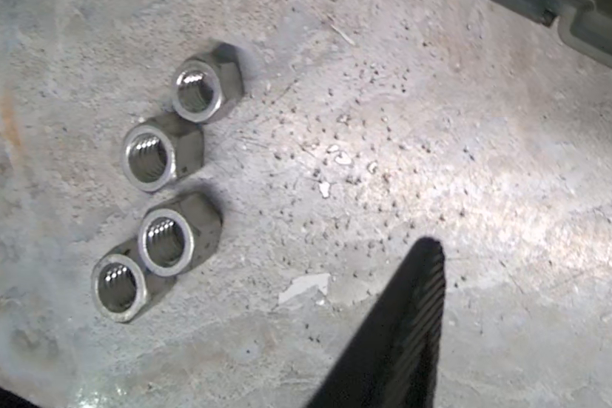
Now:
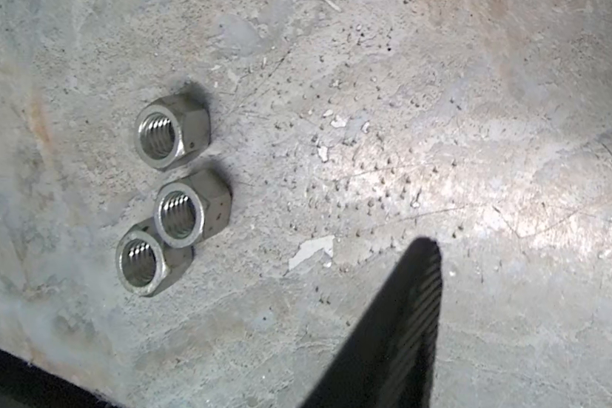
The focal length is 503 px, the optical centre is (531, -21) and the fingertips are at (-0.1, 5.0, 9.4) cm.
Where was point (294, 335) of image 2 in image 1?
[278, 371]
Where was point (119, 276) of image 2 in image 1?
[91, 295]
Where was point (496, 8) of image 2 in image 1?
[519, 62]
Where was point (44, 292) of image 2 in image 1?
[3, 303]
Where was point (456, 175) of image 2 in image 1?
[463, 226]
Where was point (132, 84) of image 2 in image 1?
[118, 95]
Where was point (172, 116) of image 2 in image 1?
[164, 138]
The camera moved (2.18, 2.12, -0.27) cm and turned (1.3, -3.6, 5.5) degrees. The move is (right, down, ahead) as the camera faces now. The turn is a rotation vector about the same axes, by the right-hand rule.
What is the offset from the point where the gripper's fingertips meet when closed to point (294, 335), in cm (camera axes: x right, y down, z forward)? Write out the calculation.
Match in image 1: (278, 371)
Lens distortion: small
With the camera's turn undone = (278, 371) rotated by (-1.3, 3.6, -5.5) degrees = (351, 400)
Shift in y = 400 − 335 = 65 px
Pixels from centre = 400 − (-21) = 421 px
Depth = (focal length × move down − pixels from centre × move ahead) / shift = (503 × 2.12 − 421 × (-0.27)) / 65 = (1066.36 − (-113.67)) / 65 = 1180.03 / 65 = 18.2 cm
Right of the camera ≈ -8.7 cm
Down from the camera ≈ 12.1 cm
From the fingertips = (right, down, depth) − fingertips = (-8.7, 12.1, 18.2) − (-0.1, 5.0, 9.4) = (-8.6, 7.1, 8.8) cm
Between the fingers? no
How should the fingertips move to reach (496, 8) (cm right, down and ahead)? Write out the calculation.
Match in image 1: (519, 62)
Lens distortion: small
With the camera's turn undone = (519, 62) rotated by (-1.3, 3.6, -5.5) degrees = (559, 73)
Shift in y = 73 − 8 = 65 px
Pixels from centre = 73 − (-21) = 94 px
Depth = (focal length × move down − pixels from centre × move ahead) / shift = (503 × 2.12 − 94 × (-0.27)) / 65 = (1066.36 − (-25.38)) / 65 = 1091.74 / 65 = 16.8 cm
Right of the camera = (x − centre x) × depth / focal length = (496 − 531) × 16.8 / 503 = -1.2 cm
Down from the camera = (y − centre y) × depth / focal length = (8 − (-21)) × 16.8 / 503 = 1.0 cm
From the fingertips = (right, down, depth) − fingertips = (-1.2, 1.0, 16.8) − (-0.1, 5.0, 9.4) = (-1.1, -4.0, 7.4) cm
Between the fingers? no
